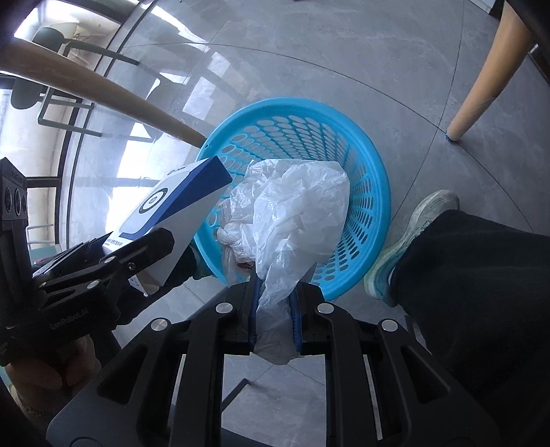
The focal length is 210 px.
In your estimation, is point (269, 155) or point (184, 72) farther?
point (184, 72)

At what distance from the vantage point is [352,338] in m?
0.062

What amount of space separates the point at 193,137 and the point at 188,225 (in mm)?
418

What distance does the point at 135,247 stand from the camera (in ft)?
0.324

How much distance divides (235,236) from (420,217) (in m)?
0.399

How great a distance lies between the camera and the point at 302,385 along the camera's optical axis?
1.883 ft

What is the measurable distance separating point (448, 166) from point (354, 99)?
10.60 inches

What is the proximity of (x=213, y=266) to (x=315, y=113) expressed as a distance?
0.234 m

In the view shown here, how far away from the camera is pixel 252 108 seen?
0.231 metres

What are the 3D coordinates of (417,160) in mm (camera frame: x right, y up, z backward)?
(313, 130, -378)

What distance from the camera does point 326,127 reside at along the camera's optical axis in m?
0.226

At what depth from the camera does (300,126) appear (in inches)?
10.10

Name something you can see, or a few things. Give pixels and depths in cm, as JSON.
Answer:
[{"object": "crumpled white plastic bag", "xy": [296, 220], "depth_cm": 10.5}]

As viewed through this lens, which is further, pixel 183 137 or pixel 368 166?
pixel 183 137

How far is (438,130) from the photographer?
349mm

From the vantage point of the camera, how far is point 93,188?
0.877 metres

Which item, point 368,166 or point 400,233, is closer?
point 368,166

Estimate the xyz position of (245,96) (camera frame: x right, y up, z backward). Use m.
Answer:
(-0.079, 0.335, -0.505)
